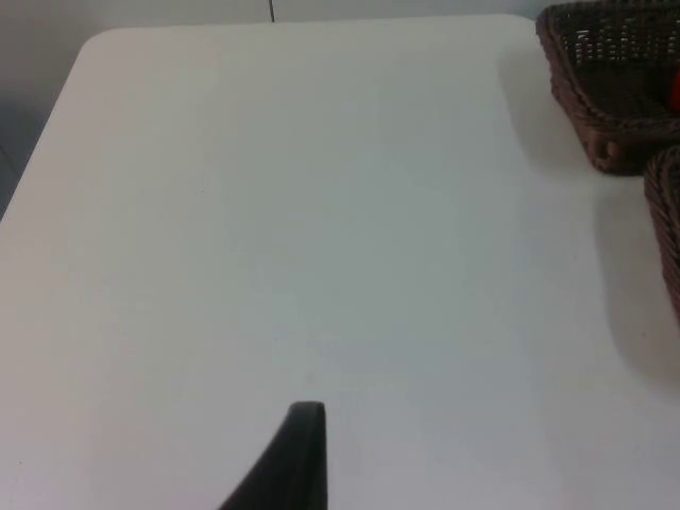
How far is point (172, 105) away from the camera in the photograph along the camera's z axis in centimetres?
65.5

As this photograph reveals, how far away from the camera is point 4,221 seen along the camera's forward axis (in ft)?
1.826

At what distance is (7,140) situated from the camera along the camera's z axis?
88.1 centimetres

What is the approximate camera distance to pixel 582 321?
471mm

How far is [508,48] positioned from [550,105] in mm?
105

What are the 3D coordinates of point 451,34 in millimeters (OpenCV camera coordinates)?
(117, -255, 720)

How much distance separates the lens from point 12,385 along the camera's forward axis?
17.82 inches

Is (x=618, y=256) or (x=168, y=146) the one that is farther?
(x=168, y=146)

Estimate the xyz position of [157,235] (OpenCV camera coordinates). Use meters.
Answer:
(-0.154, -0.026, 0.540)

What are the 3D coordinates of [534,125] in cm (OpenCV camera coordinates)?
(17.9, -13.2, 61.4)

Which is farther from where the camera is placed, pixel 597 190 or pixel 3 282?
pixel 597 190

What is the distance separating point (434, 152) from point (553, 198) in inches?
4.47

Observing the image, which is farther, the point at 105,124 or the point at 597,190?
the point at 105,124

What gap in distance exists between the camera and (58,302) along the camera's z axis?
0.498 metres

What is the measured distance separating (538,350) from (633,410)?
7.0cm

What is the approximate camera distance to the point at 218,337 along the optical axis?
47.2 cm

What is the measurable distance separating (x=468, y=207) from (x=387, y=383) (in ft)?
0.599

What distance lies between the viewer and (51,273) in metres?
0.517

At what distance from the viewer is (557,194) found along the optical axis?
554 millimetres

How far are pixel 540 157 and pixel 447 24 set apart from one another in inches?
9.23

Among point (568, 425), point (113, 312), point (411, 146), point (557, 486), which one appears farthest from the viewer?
point (411, 146)

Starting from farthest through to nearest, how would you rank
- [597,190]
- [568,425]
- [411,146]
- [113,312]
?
[411,146] > [597,190] > [113,312] > [568,425]

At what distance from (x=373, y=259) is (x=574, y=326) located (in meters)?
0.157
